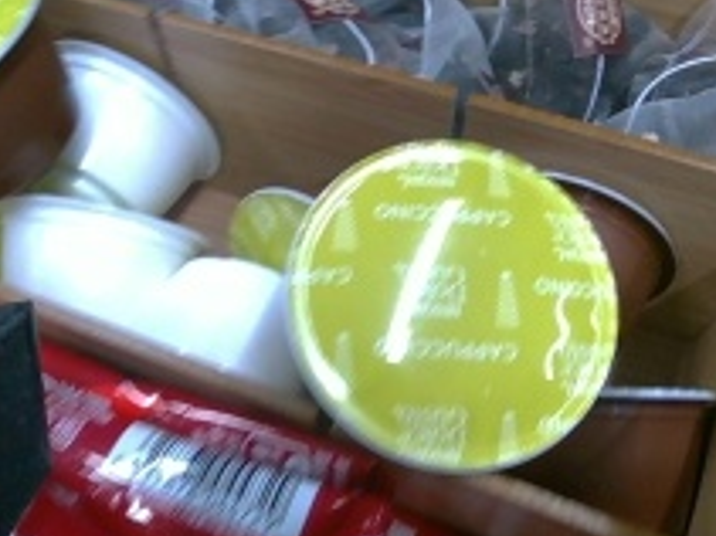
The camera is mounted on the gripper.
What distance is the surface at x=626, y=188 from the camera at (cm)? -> approximately 14.9 centimetres
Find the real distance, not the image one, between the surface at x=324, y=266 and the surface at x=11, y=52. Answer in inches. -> approximately 2.8 inches
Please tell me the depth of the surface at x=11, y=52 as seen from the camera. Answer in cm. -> approximately 13.3 centimetres
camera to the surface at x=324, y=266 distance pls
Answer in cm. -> approximately 11.5 centimetres
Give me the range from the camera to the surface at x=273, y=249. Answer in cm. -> approximately 16.1 centimetres
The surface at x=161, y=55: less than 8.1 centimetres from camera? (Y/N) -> N
